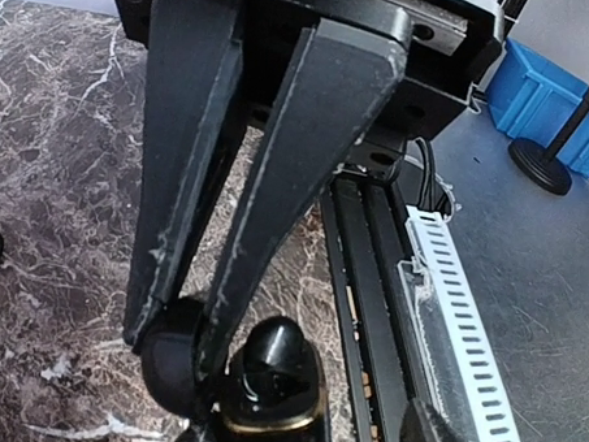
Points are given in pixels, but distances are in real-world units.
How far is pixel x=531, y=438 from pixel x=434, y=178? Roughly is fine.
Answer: around 11 inches
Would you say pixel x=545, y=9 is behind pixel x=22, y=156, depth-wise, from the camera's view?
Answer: yes
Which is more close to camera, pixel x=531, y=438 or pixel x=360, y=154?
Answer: pixel x=360, y=154
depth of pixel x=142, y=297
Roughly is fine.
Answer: around 3 inches
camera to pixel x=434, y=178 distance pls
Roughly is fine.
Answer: around 18 inches
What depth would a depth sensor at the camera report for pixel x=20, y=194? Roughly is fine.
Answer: around 11 inches
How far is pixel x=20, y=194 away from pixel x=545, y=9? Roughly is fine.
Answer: around 37 inches
